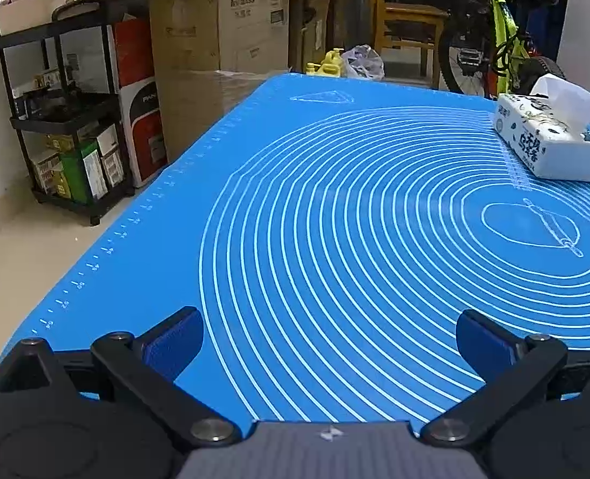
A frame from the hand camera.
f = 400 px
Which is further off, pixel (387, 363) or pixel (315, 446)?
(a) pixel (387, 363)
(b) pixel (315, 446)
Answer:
a
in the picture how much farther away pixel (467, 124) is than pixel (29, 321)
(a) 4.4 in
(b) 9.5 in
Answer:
b
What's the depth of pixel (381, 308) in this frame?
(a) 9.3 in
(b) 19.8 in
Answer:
a
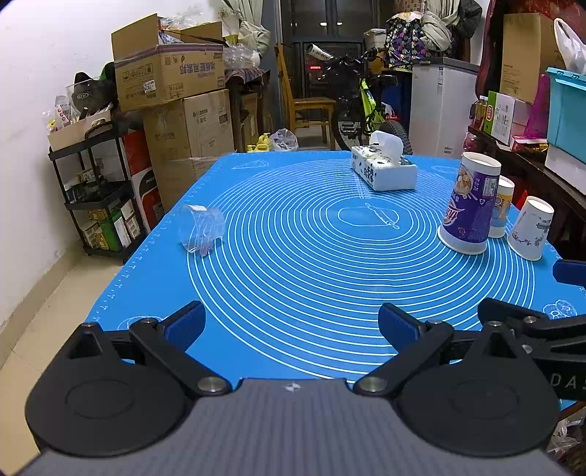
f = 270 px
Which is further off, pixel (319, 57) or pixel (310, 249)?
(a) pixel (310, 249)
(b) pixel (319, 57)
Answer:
b
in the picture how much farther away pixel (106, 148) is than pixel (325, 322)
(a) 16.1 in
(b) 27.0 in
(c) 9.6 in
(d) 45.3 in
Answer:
b
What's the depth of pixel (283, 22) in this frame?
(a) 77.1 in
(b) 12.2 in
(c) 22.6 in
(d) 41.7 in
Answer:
a
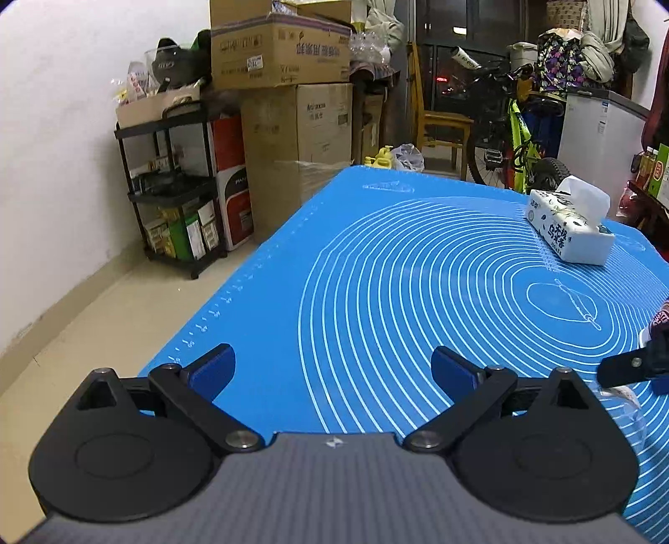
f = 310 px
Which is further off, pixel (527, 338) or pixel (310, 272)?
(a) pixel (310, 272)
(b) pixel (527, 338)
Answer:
a
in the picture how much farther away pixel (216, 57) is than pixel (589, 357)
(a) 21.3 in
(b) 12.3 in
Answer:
a
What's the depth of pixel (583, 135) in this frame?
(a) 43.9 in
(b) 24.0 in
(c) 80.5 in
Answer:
a
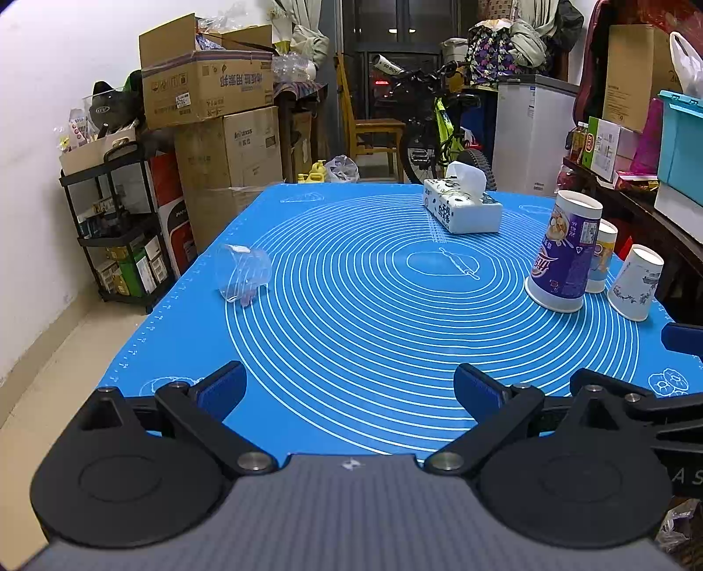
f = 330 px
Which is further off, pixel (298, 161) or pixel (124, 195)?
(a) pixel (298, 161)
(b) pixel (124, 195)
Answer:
a
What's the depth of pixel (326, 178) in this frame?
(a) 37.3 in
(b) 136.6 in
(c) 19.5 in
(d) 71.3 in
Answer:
d
